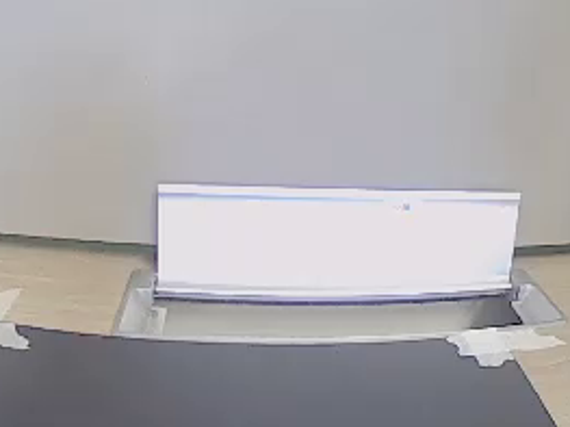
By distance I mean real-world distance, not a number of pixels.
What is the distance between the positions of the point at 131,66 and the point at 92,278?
0.174 m

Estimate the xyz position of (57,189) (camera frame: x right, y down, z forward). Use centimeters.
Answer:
(-18.9, -1.8, 49.1)

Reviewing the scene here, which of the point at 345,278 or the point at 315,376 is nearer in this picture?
the point at 315,376

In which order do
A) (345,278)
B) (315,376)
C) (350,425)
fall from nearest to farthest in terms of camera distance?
(350,425)
(315,376)
(345,278)

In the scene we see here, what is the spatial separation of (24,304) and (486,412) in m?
0.336

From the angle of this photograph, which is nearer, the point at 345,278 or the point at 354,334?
the point at 354,334

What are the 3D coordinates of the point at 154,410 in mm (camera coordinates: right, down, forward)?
(-71, 114, 326)

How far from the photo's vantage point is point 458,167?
1.664 ft

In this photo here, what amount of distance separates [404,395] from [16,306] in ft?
0.931

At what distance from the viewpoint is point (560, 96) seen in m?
0.492

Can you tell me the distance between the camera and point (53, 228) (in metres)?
0.503

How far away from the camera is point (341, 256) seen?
0.505 m

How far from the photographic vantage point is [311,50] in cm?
46.5

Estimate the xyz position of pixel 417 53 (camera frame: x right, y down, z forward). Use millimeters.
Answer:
(108, -126, 470)

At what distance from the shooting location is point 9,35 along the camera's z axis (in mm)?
441

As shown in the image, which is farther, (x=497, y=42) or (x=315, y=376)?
(x=497, y=42)

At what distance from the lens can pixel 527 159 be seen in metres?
0.510

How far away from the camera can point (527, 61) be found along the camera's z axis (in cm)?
47.8

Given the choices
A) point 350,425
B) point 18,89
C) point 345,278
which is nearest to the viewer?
point 350,425

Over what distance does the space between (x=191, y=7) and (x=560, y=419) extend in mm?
405

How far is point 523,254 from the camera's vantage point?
56.2 cm

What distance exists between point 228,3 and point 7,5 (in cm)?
18.2

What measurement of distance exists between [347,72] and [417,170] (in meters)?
0.102
